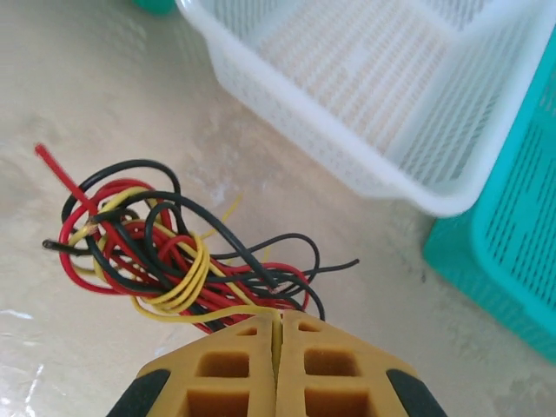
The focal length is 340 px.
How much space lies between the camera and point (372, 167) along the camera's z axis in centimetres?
22.9

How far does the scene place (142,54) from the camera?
31.4cm

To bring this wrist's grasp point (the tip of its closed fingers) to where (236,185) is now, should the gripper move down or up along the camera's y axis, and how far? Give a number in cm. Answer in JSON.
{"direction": "up", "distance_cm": 5.3}

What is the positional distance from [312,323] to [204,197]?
0.228 m

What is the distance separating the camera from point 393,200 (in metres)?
0.353

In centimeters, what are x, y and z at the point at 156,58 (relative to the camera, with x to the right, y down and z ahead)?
(-11.1, -13.8, 31.8)

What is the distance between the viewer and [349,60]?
14.82 inches

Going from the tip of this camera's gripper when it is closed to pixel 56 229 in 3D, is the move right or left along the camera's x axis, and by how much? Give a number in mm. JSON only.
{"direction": "left", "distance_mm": 167}

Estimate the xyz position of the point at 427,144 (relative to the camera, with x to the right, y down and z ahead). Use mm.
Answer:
(149, -60, 334)

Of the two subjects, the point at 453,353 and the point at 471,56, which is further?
the point at 471,56

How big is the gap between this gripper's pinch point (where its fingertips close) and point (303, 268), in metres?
0.215

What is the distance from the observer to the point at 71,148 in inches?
10.83

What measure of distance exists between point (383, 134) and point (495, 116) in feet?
0.346

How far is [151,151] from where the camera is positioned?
29.4 centimetres

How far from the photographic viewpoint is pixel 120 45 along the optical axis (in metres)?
0.310

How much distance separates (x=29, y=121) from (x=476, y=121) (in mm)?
376

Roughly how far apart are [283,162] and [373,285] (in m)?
0.144

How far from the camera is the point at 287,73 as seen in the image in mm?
348

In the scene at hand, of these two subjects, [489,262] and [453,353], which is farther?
[453,353]

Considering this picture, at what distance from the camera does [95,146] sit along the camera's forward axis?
28.1cm

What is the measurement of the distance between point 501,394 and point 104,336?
0.366m

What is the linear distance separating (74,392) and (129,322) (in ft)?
0.180

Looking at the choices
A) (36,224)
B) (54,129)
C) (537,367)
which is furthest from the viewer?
(537,367)

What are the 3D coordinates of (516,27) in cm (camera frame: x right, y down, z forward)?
(26.3, -19.5, 37.1)

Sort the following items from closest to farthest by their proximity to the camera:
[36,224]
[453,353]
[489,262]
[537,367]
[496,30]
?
1. [489,262]
2. [36,224]
3. [453,353]
4. [537,367]
5. [496,30]

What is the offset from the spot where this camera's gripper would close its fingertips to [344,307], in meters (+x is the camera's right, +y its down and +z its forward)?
(0.061, 0.057, 0.214)

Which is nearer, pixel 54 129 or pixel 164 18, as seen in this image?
pixel 54 129
